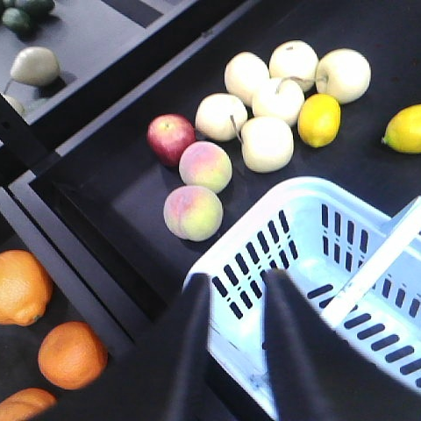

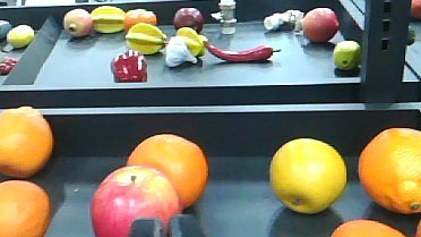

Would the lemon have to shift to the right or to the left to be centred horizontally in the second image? left
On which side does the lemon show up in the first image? right
